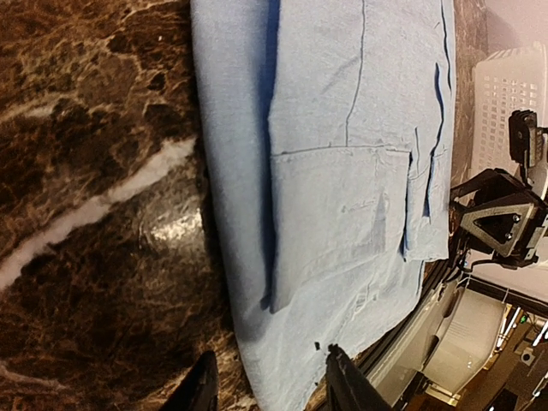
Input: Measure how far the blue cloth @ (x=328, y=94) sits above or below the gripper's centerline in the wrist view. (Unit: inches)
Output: up: 3.3
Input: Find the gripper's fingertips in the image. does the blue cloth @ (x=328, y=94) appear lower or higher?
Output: Higher
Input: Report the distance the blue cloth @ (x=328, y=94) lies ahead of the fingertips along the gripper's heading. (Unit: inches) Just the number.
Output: 1.8
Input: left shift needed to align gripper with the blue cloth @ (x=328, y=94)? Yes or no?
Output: No
